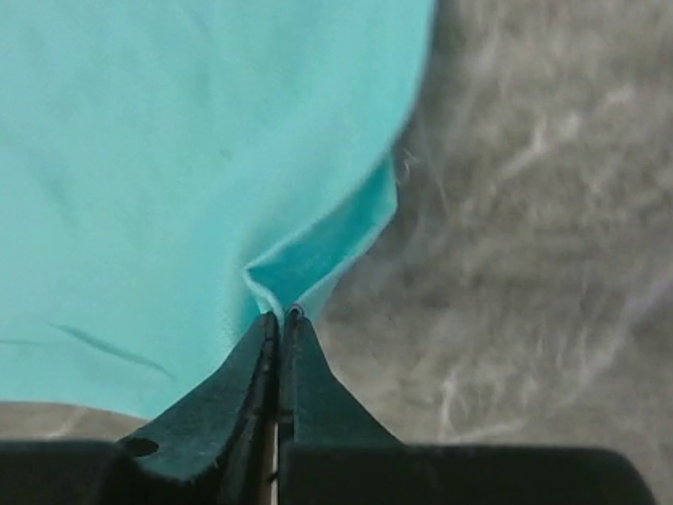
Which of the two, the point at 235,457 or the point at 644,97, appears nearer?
the point at 235,457

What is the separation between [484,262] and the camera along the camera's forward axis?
0.196 m

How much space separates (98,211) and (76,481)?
19.0 cm

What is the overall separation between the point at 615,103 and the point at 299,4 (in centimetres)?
9.3

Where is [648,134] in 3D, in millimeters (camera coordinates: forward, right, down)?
(179, 87, -33)

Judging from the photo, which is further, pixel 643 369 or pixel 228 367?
pixel 643 369

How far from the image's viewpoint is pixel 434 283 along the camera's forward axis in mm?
200

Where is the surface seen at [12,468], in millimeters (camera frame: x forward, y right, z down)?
(32, -17, 11)

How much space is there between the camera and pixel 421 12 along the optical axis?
0.584 ft

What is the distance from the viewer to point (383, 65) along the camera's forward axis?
7.21 inches

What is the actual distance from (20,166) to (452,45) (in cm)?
14.5

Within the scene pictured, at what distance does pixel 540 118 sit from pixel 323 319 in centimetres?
9.1

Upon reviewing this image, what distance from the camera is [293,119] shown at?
19.1 centimetres

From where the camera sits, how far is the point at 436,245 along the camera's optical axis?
0.646 feet

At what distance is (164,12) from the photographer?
0.187m

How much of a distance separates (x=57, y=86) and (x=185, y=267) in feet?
0.234

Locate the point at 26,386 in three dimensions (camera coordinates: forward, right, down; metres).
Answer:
(0.234, -0.118, 0.051)

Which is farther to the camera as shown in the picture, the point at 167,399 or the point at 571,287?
the point at 167,399

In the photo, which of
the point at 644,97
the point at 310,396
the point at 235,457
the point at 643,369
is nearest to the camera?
the point at 235,457

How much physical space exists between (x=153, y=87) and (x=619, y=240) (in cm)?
14.8

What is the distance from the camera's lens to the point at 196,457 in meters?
0.070

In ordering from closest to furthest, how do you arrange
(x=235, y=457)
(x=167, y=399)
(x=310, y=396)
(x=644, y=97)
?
1. (x=235, y=457)
2. (x=310, y=396)
3. (x=644, y=97)
4. (x=167, y=399)

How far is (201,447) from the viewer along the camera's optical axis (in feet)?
0.242
